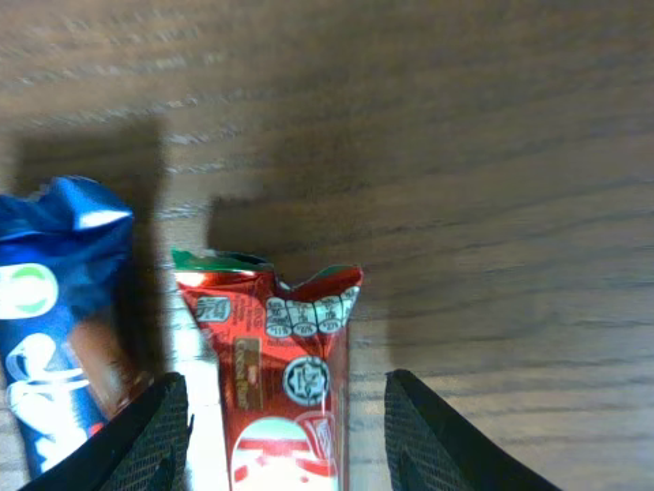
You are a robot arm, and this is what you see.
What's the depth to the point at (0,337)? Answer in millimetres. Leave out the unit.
78
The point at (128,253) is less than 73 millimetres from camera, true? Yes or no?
no
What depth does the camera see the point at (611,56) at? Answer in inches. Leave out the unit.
4
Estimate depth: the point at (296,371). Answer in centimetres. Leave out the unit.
8
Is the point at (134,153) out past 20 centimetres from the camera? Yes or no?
no
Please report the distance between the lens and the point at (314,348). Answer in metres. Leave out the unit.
0.08
